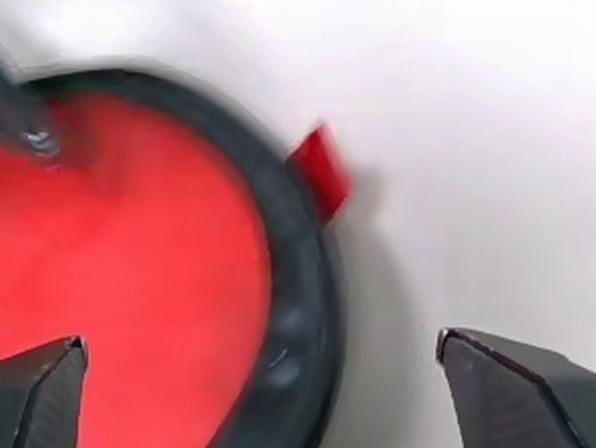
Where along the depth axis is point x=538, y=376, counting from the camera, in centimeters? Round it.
8 cm, roughly.

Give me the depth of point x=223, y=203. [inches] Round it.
The camera is 8 in from point x=223, y=203.

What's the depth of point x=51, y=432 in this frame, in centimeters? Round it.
Somewhere near 8 cm.

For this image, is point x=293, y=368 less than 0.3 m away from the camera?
yes

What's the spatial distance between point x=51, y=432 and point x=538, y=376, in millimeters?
Straight line: 50 mm.

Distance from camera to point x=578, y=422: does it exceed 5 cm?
yes

